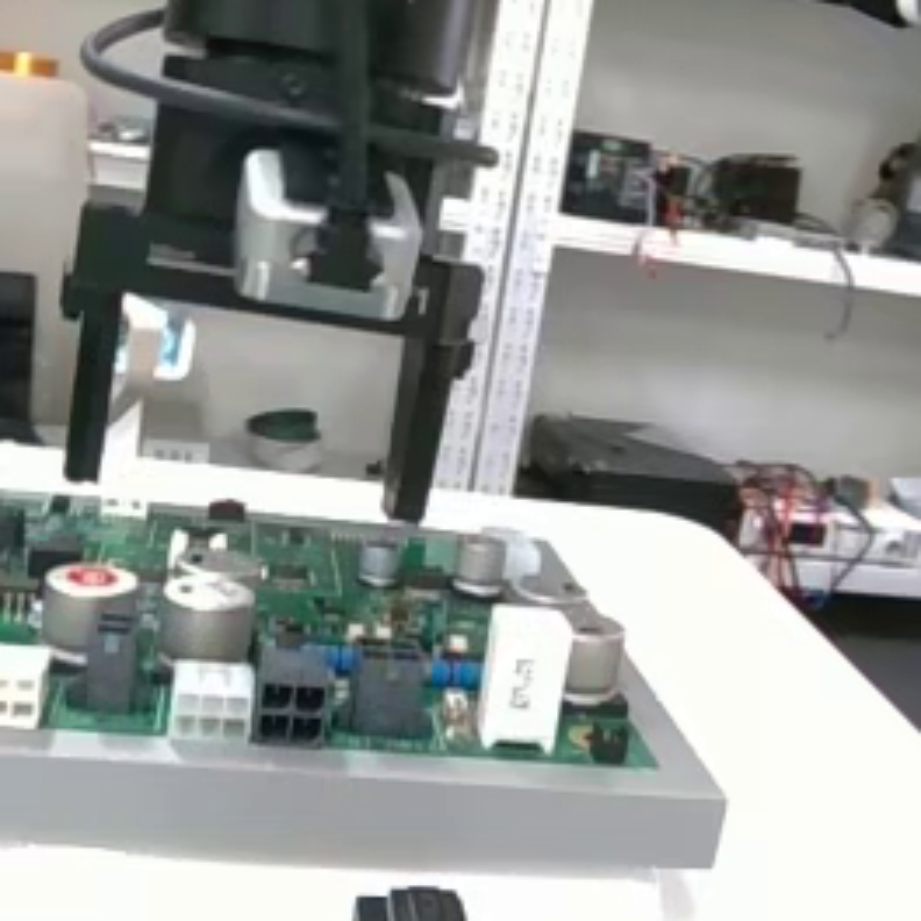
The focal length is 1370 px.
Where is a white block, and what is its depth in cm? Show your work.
Position in the image: (525, 661)
Endpoints: (516, 741), (533, 610)
Span in pixels = sqrt((533 - 516)**2 + (741 - 610)**2) = 132 px
Real span ~ 2.5 cm
Depth = focal length * real span / span in pixels = 1370 * 2.5 / 132 = 25.9 cm
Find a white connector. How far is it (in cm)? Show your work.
Position in the image: (207, 699)
Endpoints: (174, 699), (254, 705)
Span in pixels = sqrt((254 - 174)**2 + (705 - 699)**2) = 80 px
Real span ~ 1.4 cm
Depth = focal length * real span / span in pixels = 1370 * 1.4 / 80 = 24.0 cm
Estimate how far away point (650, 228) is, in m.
2.523
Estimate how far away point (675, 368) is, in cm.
295.2
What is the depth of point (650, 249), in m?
2.524
